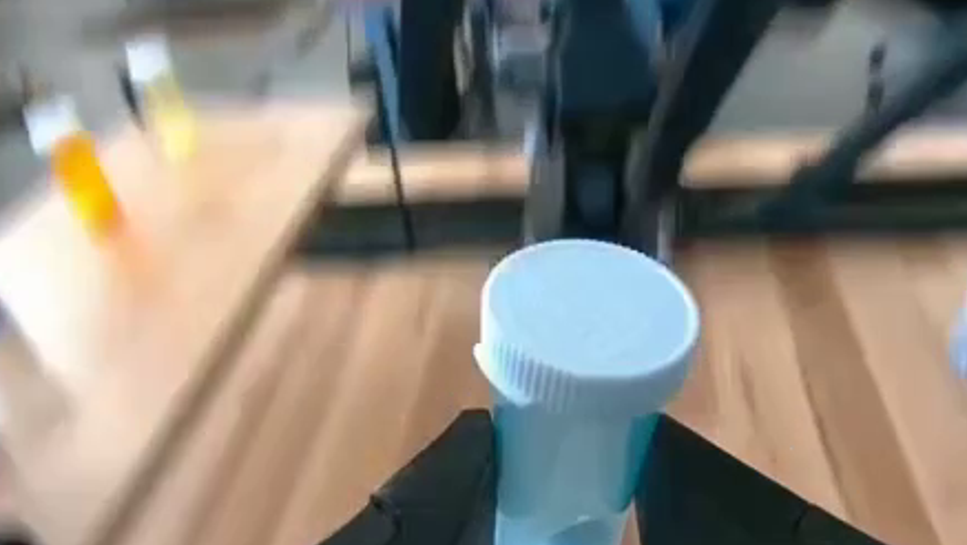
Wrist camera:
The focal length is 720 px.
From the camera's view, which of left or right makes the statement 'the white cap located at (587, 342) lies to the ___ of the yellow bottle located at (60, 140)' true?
Right
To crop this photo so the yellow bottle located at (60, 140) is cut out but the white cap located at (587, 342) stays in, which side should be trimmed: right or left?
Left
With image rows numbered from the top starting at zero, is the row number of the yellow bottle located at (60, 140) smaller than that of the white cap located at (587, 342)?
Yes
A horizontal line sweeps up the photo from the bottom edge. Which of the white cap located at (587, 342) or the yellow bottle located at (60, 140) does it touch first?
The white cap
